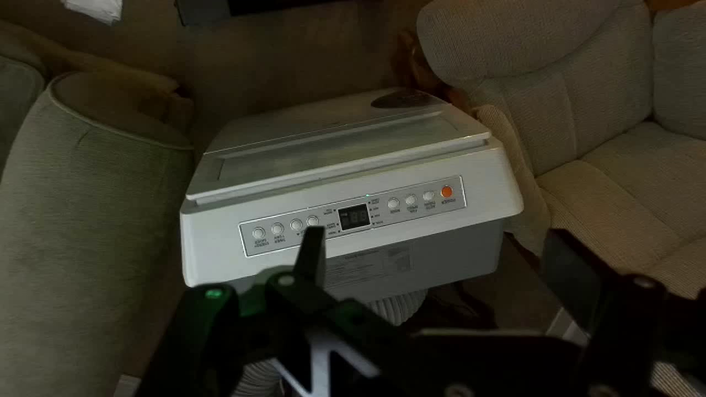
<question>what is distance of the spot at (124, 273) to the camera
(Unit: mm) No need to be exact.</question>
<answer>roughly 686 mm</answer>
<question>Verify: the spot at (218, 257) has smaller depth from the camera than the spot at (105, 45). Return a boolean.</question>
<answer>true</answer>
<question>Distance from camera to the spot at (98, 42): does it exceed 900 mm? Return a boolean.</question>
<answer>true</answer>
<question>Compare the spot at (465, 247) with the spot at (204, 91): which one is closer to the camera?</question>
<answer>the spot at (465, 247)</answer>
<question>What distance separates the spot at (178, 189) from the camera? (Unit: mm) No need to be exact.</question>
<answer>roughly 680 mm</answer>
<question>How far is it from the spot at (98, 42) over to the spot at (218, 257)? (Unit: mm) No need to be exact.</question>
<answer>roughly 1001 mm</answer>
